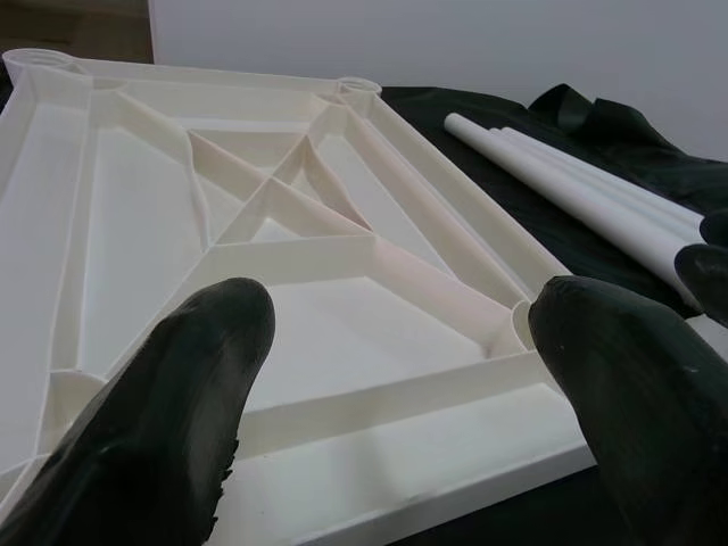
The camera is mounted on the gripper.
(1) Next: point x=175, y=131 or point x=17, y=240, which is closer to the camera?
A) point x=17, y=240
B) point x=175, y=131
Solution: A)
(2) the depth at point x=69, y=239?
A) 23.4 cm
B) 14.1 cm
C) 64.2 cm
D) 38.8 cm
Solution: A)
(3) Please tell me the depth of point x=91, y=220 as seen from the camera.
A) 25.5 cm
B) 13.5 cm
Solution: A)
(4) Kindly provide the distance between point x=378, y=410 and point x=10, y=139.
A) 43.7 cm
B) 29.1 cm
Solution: B)
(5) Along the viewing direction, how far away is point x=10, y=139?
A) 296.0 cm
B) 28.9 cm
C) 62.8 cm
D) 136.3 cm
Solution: B)
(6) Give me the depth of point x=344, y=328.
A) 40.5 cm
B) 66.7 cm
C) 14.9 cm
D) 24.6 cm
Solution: D)
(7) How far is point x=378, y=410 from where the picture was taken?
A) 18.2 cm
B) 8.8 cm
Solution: A)
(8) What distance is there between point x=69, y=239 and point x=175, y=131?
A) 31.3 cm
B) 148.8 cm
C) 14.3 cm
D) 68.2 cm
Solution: C)
